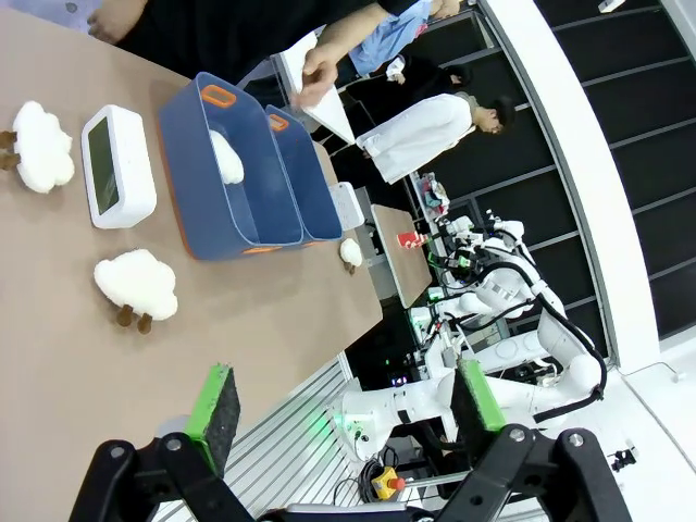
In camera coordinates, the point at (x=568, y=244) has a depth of 394 cm.
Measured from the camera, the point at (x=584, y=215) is 369 cm away.
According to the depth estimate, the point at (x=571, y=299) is 406 cm from the camera.
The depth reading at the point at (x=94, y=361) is 33 cm.
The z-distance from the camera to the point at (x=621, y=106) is 327 cm.
